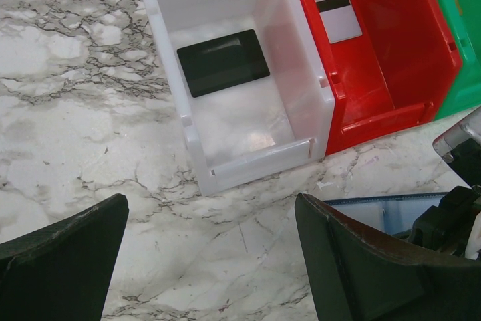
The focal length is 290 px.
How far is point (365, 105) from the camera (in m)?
0.311
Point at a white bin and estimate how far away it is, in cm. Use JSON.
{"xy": [254, 154], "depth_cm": 24.8}
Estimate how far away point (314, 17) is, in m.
0.229
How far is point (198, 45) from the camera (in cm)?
29.5
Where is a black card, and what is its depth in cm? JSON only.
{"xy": [223, 61], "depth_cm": 29.6}
